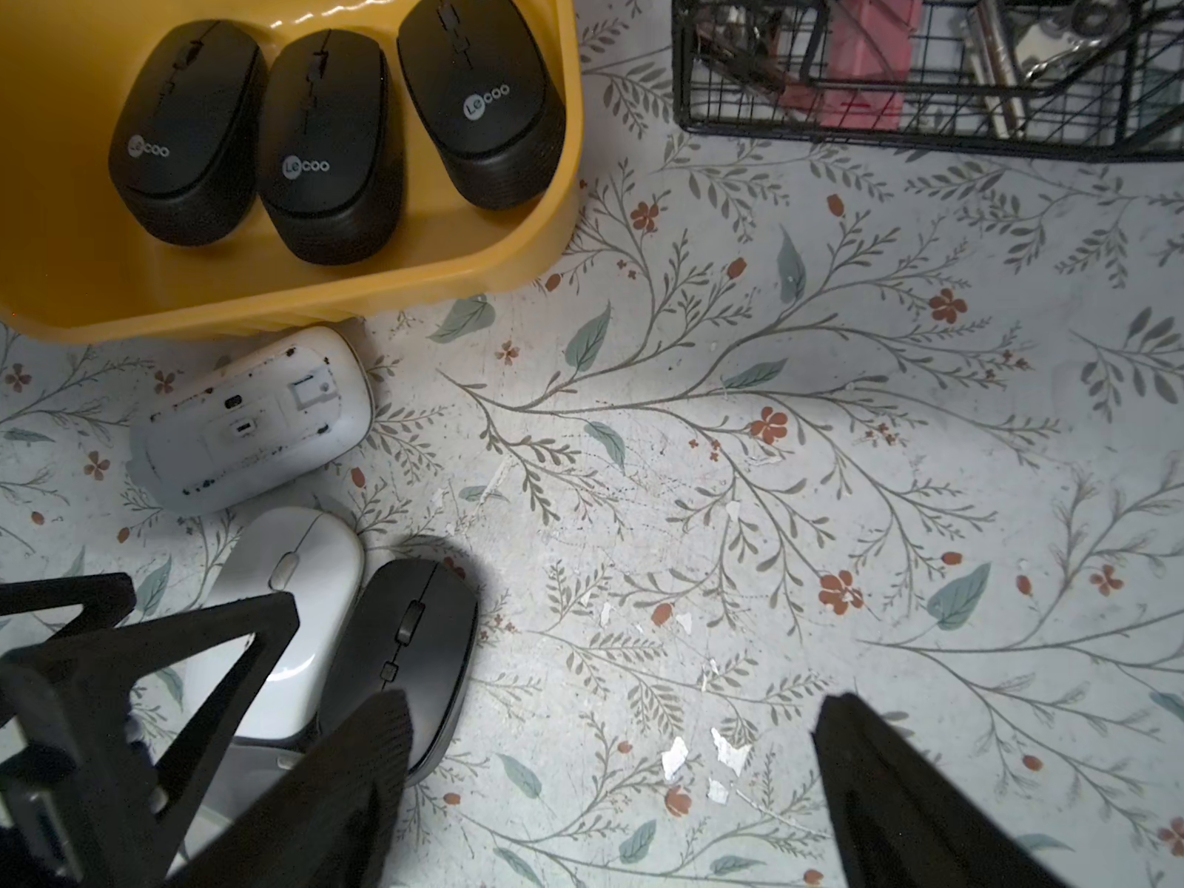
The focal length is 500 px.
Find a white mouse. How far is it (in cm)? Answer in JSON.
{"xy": [296, 553], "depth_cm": 22.6}
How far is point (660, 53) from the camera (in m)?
0.23
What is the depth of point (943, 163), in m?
0.22
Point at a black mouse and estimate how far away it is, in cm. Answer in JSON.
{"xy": [484, 94], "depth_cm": 20.6}
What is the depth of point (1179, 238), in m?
0.21
